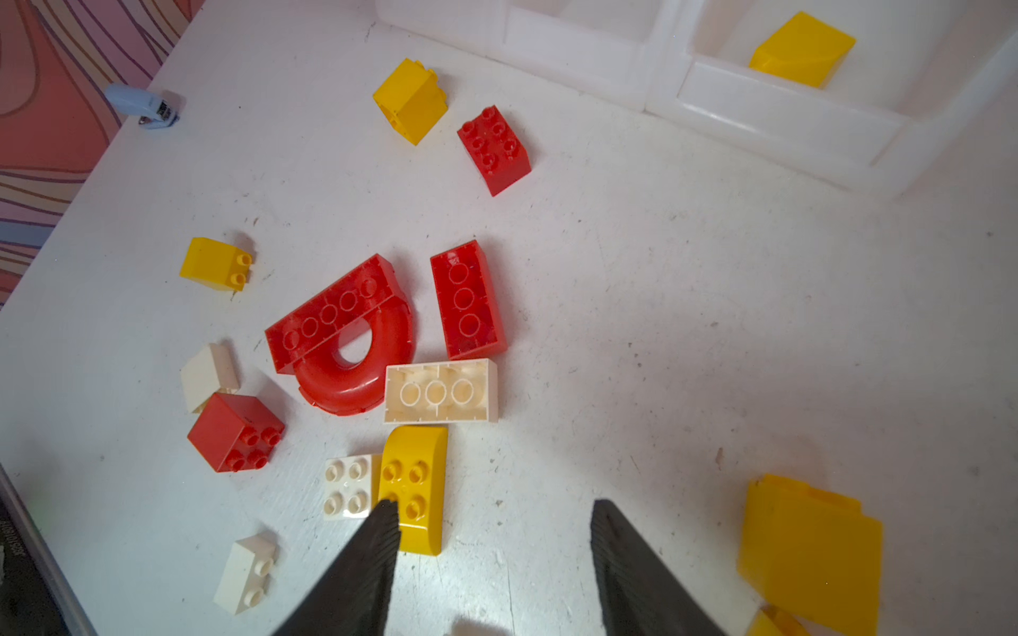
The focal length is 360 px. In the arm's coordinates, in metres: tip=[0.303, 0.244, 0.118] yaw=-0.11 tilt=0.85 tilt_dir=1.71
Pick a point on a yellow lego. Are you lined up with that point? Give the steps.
Yellow lego: pixel (811, 541)
Going straight down, the gripper lands at: (546, 488)
Error right in the picture ≈ 0.105 m
Error up in the picture ≈ -0.013 m
Picture right, in the arm's axes = (cos(yaw), sin(yaw)) = (cos(-0.11), sin(-0.11)) = (0.994, -0.110)
Picture up, in the arm's axes = (-sin(yaw), cos(yaw)) = (0.110, 0.994)
Move = error right · picture right + error up · picture up = 0.105 · (0.994, -0.110) + (-0.013) · (0.110, 0.994) = (0.103, -0.024) m
Goal = tip + move = (0.303, 0.244) + (0.103, -0.024) = (0.406, 0.220) m
Length of the move = √(0.103² + (-0.024)²) = 0.106 m
Lined up (within 0.02 m)? 0.106 ≥ 0.02, so no
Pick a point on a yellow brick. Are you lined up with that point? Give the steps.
Yellow brick: pixel (804, 51)
Going straight down, the gripper lands at: (546, 488)
Error right in the picture ≈ 0.147 m
Error up in the picture ≈ 0.197 m
Picture right, in the arm's axes = (cos(yaw), sin(yaw)) = (cos(-0.11), sin(-0.11)) = (0.994, -0.110)
Picture up, in the arm's axes = (-sin(yaw), cos(yaw)) = (0.110, 0.994)
Move = error right · picture right + error up · picture up = 0.147 · (0.994, -0.110) + 0.197 · (0.110, 0.994) = (0.168, 0.180) m
Goal = tip + move = (0.303, 0.244) + (0.168, 0.180) = (0.471, 0.424) m
Length of the move = √(0.168² + 0.180²) = 0.246 m
Lined up (within 0.02 m)? 0.246 ≥ 0.02, so no
